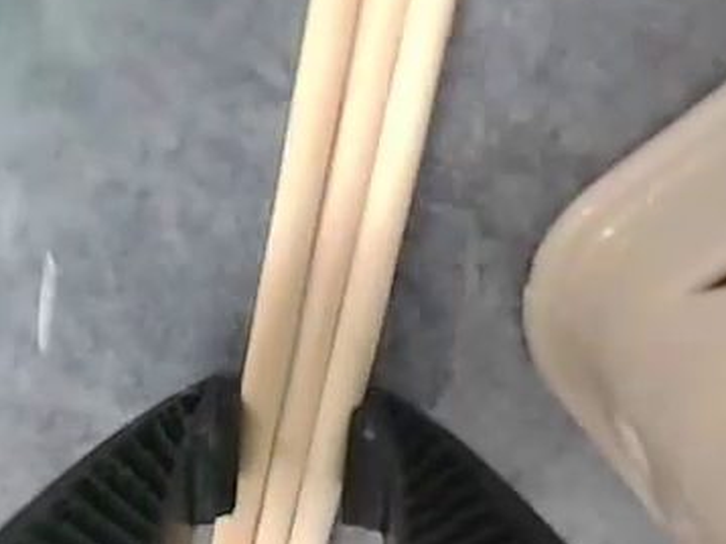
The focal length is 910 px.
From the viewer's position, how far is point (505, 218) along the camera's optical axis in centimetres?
11.3

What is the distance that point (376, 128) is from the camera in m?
0.106

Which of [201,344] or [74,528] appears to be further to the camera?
[201,344]

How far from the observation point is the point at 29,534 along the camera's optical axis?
94 millimetres

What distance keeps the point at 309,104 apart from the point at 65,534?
0.176 feet

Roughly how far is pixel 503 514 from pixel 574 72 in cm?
5.1

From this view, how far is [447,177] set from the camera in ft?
0.363

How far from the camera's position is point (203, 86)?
107 millimetres

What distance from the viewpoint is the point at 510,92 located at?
0.107 meters

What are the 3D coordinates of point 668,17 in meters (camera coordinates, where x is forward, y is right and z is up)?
(0.105, 0.035, 0.029)

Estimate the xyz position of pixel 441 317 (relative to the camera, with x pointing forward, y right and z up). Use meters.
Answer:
(0.117, 0.010, -0.006)

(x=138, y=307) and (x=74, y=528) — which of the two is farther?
(x=138, y=307)

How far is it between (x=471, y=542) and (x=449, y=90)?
2.00 inches

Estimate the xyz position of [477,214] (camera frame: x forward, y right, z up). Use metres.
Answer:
(0.112, 0.014, 0.007)

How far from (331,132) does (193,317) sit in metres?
0.030

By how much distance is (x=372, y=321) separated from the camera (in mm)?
114

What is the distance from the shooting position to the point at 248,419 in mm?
119

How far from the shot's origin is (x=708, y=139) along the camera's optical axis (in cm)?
10.4

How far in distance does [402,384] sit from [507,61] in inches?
1.70

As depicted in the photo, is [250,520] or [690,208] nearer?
[690,208]
